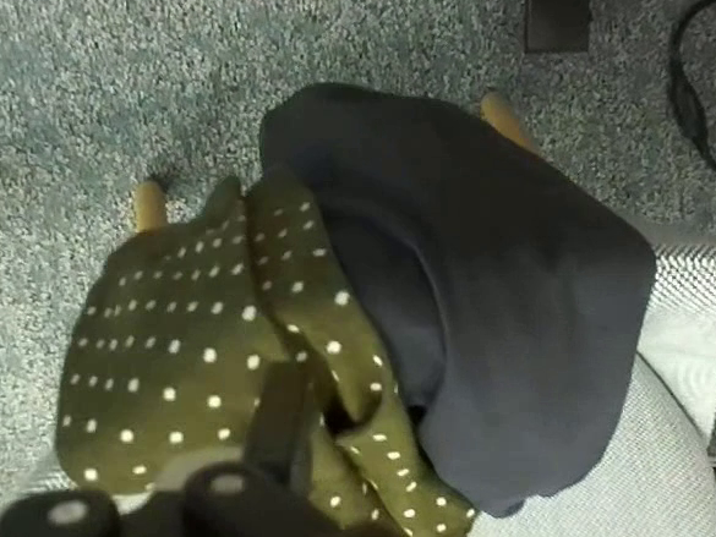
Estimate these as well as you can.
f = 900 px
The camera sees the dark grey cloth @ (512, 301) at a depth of 10.6 inches.
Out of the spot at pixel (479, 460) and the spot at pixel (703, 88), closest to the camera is the spot at pixel (479, 460).
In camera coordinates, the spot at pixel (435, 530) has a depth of 13.1 inches.
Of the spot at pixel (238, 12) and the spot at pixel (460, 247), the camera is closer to the spot at pixel (460, 247).
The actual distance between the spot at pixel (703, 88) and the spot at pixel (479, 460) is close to 37.7 inches.
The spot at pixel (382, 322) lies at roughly 10.5 inches from the camera.
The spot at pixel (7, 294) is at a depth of 44.1 inches.
